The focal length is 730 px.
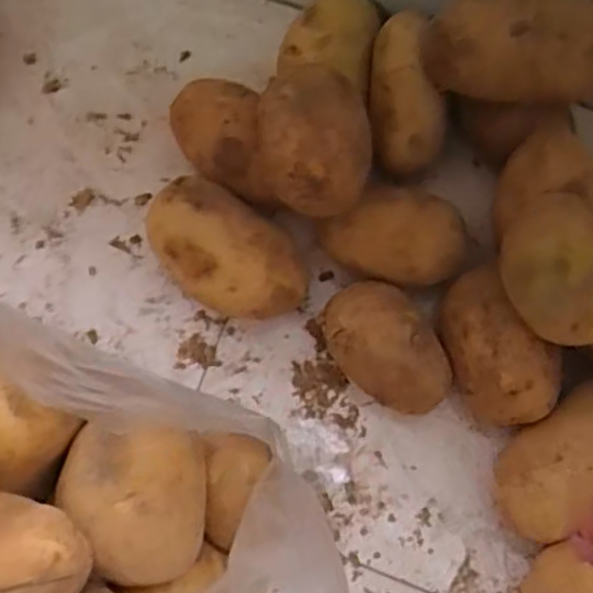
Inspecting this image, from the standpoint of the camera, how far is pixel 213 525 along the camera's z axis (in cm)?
47.3

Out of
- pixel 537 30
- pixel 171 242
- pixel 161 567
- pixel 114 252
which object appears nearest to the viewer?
pixel 161 567

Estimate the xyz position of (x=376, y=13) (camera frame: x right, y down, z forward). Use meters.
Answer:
(0.062, -0.219, 0.571)

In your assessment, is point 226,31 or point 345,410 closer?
point 345,410

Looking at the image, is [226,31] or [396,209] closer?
[396,209]

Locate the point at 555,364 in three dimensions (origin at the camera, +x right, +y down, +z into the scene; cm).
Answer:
(18.0, 4.7, 50.7)

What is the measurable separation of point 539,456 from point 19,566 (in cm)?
33.9

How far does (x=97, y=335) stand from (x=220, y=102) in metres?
0.203

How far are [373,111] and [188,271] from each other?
7.28 inches

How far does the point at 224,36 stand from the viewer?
25.07 inches

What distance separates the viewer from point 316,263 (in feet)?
1.937

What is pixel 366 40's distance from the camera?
1.855 ft

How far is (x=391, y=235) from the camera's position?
526mm

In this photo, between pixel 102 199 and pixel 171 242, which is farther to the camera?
pixel 102 199

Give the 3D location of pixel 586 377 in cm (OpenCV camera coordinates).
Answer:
(20.6, 5.8, 51.8)

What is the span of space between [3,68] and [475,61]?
1.291 feet

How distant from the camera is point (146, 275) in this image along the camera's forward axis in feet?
1.908

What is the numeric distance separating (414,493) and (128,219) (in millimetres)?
311

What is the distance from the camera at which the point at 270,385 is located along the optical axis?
0.564 meters

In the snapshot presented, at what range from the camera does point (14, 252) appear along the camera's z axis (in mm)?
586

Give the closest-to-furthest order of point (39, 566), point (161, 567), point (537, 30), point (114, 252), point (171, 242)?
point (39, 566)
point (161, 567)
point (537, 30)
point (171, 242)
point (114, 252)

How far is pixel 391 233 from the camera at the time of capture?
52.7 centimetres

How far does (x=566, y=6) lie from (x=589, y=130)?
16.5 centimetres
